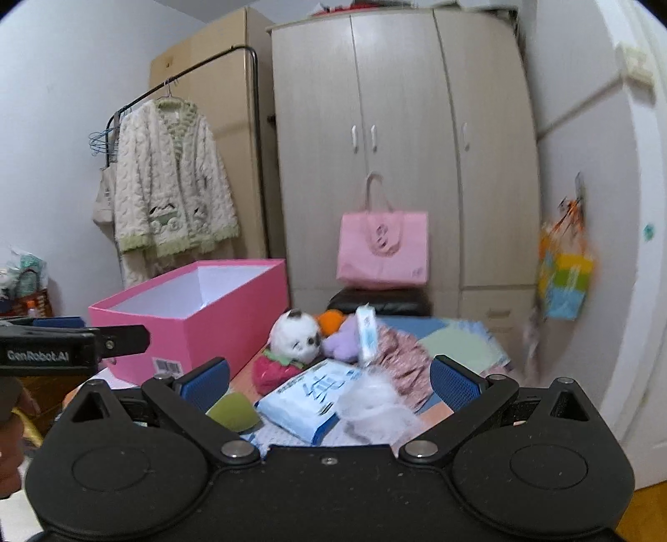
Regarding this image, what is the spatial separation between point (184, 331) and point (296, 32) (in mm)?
1350

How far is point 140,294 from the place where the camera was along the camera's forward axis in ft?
1.48

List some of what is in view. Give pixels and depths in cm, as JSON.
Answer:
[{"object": "white fluffy mass", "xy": [374, 404], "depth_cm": 25.2}]

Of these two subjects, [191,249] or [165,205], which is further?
[191,249]

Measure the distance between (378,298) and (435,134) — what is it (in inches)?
25.89

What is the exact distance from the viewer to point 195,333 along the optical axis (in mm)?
314

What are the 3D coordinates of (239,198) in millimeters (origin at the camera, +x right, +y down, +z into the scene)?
(-416, -424, 1379)

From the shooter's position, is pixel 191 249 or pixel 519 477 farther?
pixel 191 249

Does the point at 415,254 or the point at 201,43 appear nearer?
the point at 415,254

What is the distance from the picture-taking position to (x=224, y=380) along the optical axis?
11.7 cm

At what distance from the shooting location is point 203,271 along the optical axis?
0.61 metres

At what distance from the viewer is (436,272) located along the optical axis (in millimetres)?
1172

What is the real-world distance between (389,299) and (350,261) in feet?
0.63

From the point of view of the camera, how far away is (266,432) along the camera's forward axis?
0.930 feet

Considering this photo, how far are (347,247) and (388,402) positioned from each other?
2.928 feet

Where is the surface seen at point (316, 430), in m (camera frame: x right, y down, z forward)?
(-0.011, 0.129, 0.264)

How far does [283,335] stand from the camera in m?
0.39

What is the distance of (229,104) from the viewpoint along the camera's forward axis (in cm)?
125.4
